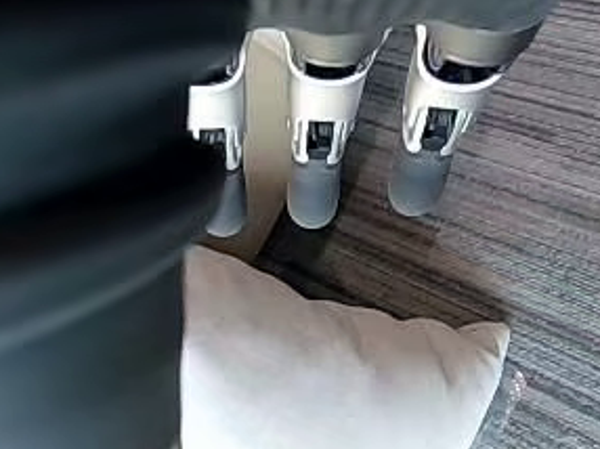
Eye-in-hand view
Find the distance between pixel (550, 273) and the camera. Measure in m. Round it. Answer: About 0.56 m.
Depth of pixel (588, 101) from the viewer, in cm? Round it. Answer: Approximately 58 cm.
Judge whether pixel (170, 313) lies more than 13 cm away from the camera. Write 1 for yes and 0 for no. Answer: 0
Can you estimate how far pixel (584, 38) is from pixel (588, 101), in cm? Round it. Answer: roughly 6 cm
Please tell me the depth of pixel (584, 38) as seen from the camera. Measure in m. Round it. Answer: I'd estimate 0.59 m.
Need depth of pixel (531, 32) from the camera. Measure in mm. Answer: It's 120 mm away.
